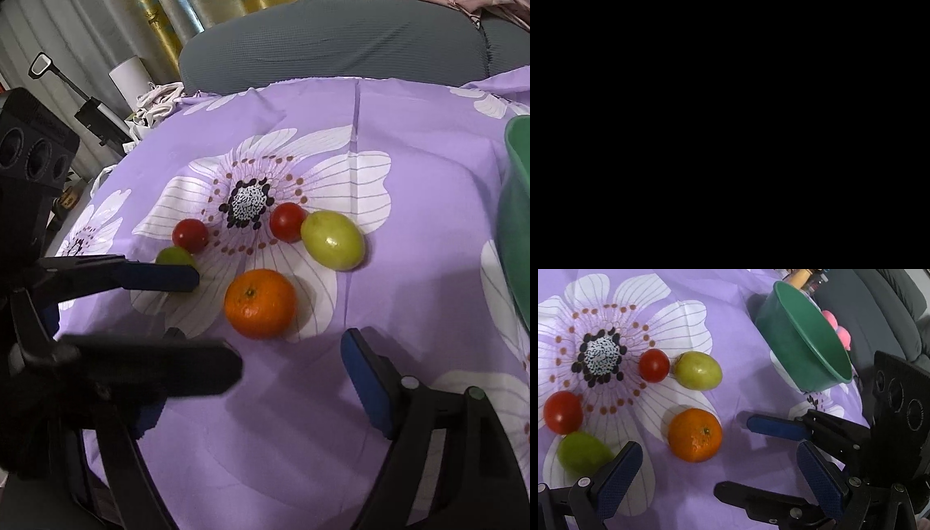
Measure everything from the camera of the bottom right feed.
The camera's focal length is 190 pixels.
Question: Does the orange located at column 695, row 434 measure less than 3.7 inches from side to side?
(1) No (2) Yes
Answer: (2) Yes

